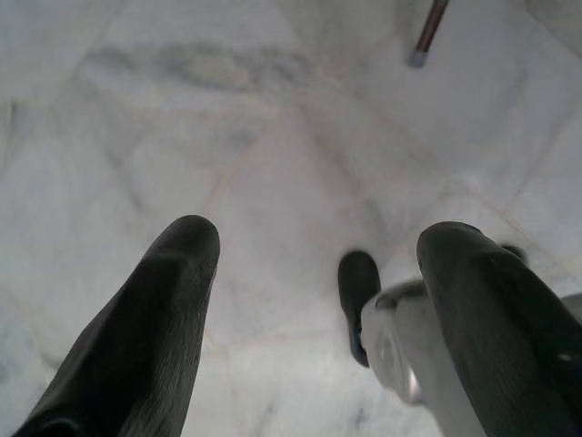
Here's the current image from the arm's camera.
The depth at the spot at <187, 125> is 0.64 meters.
The depth of the spot at <317, 135> is 0.63 meters.
Looking through the camera, the spot at <347, 194> is about 0.64 meters away.
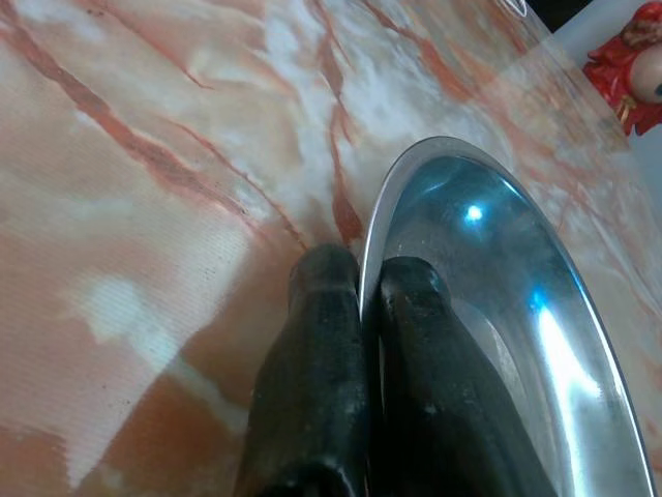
The depth at the spot at <227, 101> is 0.16 meters.
The depth of the spot at <490, 186> is 0.18 meters.
Looking through the camera, the spot at <183, 228> is about 0.13 meters away.
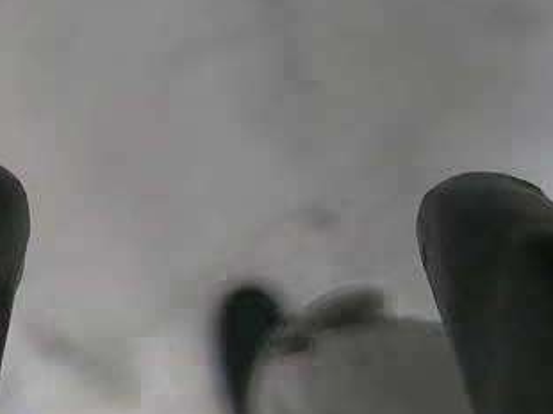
The depth at the spot at <457, 0> is 0.78 meters.
The depth of the spot at <138, 393> is 0.67 meters.
Looking through the camera, the spot at <207, 314> is about 0.67 meters away.
